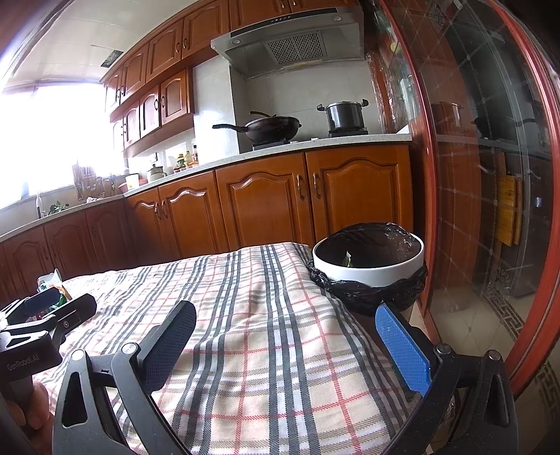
How far is the point at column 123, row 225 from me, looking through this camera? A rough figure will do. Write numbers in words.
=> One hundred twenty-six centimetres.
How far is the point at column 328, row 383 from me, looking through this camera? A rough figure will do. Write numbers in words.
=> Fourteen centimetres.
How far is the point at column 371, row 143 from me, looking through this camera? A rough figure will do. Write numbers in words.
=> Seventy-seven centimetres.
How far is the point at column 291, row 356 from me, looking through this camera? A rough figure will do. Write numbers in words.
=> Eighteen centimetres.
